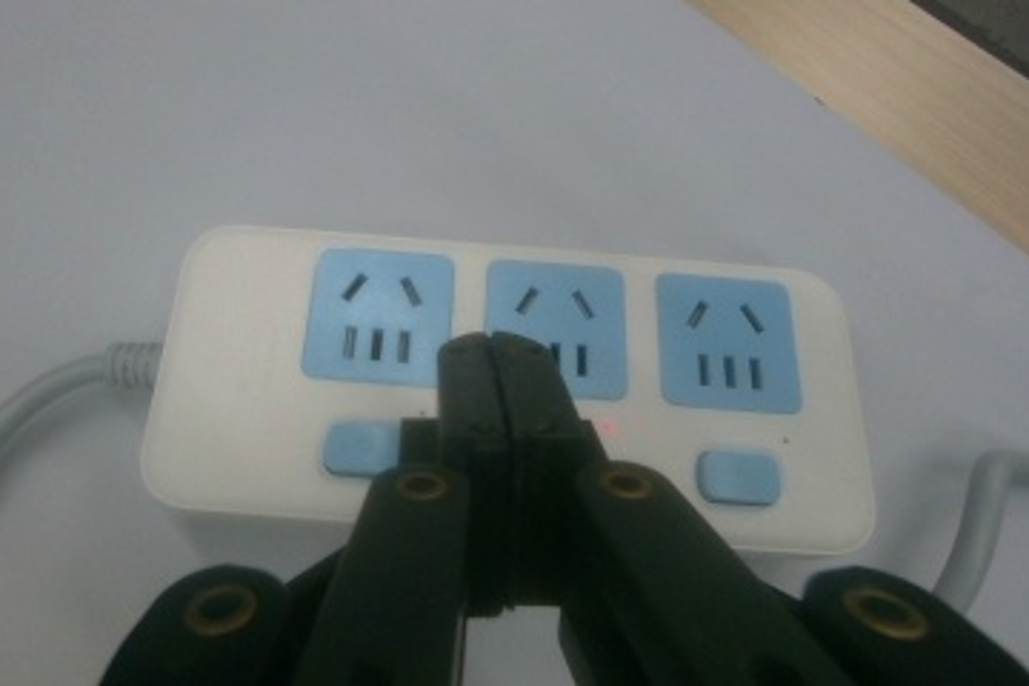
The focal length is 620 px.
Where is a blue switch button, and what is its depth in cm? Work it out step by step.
Pixel: (736, 475)
Endpoints: (698, 478), (778, 478)
Apparent size = 778 - 698 = 80 px
Real size: about 1.8 cm
Depth = focal length * real size / apparent size = 620 * 1.8 / 80 = 13.9 cm
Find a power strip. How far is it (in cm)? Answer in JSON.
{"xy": [701, 350], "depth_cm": 14.9}
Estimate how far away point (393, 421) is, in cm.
14.1
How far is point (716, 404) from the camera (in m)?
0.14
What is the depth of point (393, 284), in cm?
15.2
